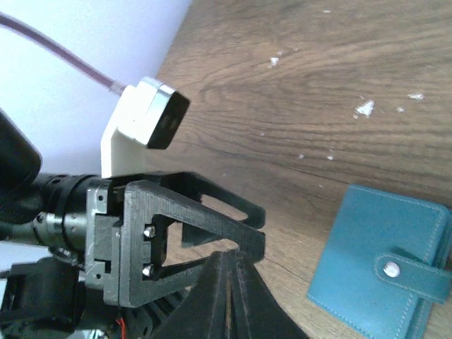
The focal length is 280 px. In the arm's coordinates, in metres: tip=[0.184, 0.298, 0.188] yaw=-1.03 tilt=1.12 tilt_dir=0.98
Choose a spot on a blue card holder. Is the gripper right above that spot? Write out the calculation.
Blue card holder: pixel (380, 278)
Spot straight below the gripper: (369, 298)
Error right in the image ≈ 0.010 m
Error up in the image ≈ 0.013 m
Image right, in the arm's axes = (cos(yaw), sin(yaw)) = (cos(-1.03), sin(-1.03)) = (0.515, -0.857)
Image up, in the arm's axes = (-sin(yaw), cos(yaw)) = (0.857, 0.515)
Move = error right × image right + error up × image up = 0.010 × (0.515, -0.857) + 0.013 × (0.857, 0.515) = (0.016, -0.002) m
New position = tip + move = (0.184, 0.298) + (0.016, -0.002) = (0.200, 0.296) m
Length of the move = √(0.016² + (-0.002)²) = 0.016 m
Lined up (within 0.02 m)? 0.016 < 0.02, so yes
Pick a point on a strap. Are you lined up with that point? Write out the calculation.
Strap: pixel (413, 275)
Spot straight below the gripper: (369, 298)
Error right in the image ≈ 0.031 m
Error up in the image ≈ 0.012 m
Image right, in the arm's axes = (cos(yaw), sin(yaw)) = (cos(-1.03), sin(-1.03)) = (0.515, -0.857)
Image up, in the arm's axes = (-sin(yaw), cos(yaw)) = (0.857, 0.515)
Move = error right × image right + error up × image up = 0.031 × (0.515, -0.857) + 0.012 × (0.857, 0.515) = (0.026, -0.020) m
New position = tip + move = (0.184, 0.298) + (0.026, -0.020) = (0.210, 0.278) m
Length of the move = √(0.026² + (-0.020)²) = 0.033 m
Lined up (within 0.02 m)? 0.033 ≥ 0.02, so no
